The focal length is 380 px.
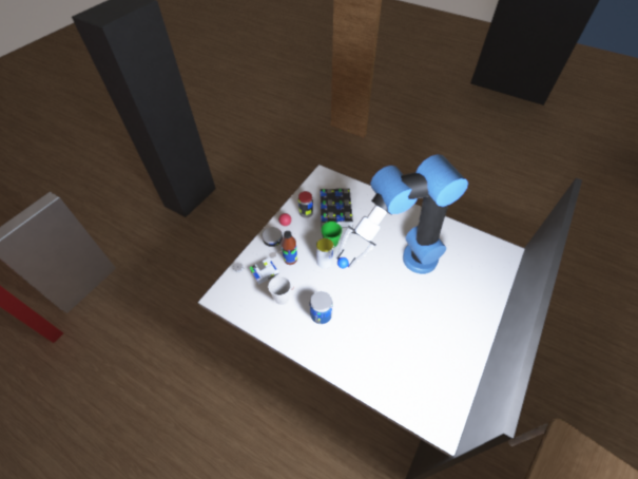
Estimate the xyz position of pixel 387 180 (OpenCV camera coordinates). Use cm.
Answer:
(21.5, -18.4, 120.0)

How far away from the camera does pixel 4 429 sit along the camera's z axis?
76.38 inches

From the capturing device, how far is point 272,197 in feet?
9.513

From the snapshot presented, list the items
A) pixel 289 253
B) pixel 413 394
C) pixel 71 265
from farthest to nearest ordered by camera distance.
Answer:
pixel 71 265, pixel 289 253, pixel 413 394

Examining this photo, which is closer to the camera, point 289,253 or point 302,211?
point 289,253

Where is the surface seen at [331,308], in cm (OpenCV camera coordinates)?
(4.4, 23.8, 131.3)

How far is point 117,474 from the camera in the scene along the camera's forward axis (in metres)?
1.819

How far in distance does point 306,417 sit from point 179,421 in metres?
0.649

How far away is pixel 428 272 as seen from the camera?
1496 mm

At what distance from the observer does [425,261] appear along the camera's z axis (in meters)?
1.429

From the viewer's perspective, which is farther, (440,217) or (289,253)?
(289,253)

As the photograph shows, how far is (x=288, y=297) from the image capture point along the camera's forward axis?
1390 mm

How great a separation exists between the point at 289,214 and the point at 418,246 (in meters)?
0.557

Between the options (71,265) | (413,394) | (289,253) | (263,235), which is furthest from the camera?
(71,265)

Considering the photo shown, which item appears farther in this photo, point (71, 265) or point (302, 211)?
point (71, 265)

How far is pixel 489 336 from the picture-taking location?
1.346 meters

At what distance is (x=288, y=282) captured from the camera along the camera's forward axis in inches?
54.82

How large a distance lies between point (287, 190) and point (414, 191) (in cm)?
186.6

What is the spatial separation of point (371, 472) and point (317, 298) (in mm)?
1073

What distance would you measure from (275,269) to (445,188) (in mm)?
709

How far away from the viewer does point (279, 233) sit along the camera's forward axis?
1.584m

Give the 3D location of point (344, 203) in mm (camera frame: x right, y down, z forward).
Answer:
(112, -160, 1686)

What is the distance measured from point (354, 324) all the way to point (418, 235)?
15.59 inches
